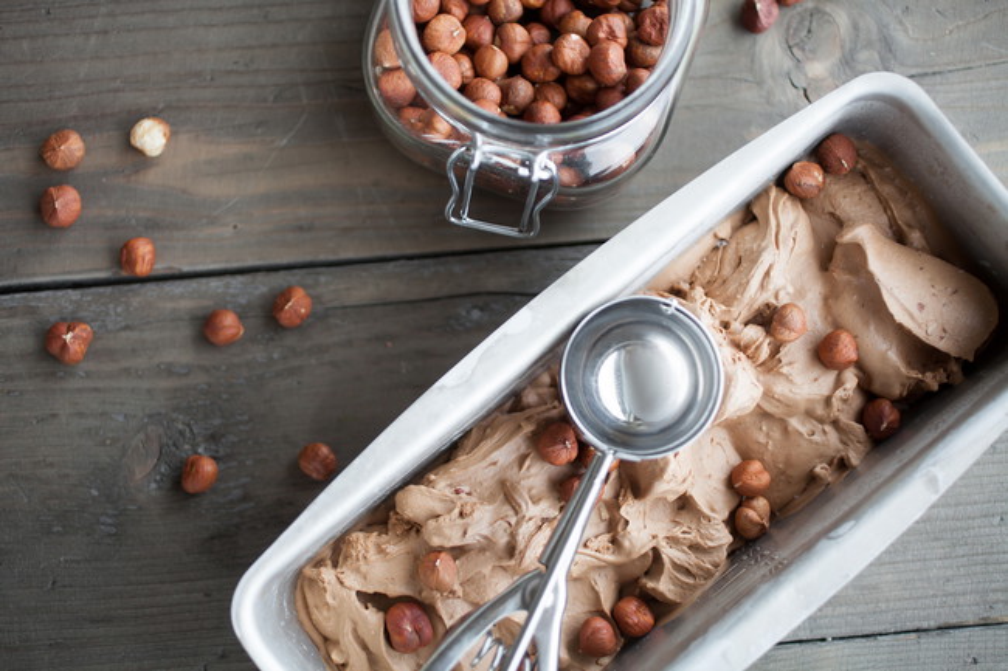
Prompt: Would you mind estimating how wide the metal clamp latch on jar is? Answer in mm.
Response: 38 millimetres

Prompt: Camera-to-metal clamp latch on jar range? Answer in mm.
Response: 507 millimetres

